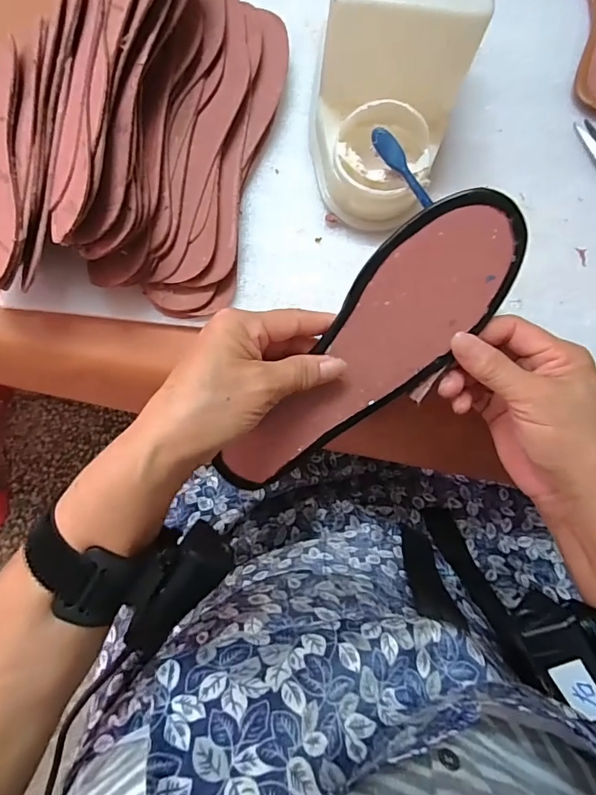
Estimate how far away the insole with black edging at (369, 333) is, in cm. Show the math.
Opposite edges: (511, 200), (238, 488)
Real size ~ 24.3 cm
Size in the image = sqrt((511 - 238)**2 + (488 - 200)**2) = 397 px
Focal length ~ 450 px
Depth = focal length * real size / size in the image = 450 * 24.3 / 397 = 27.5 cm
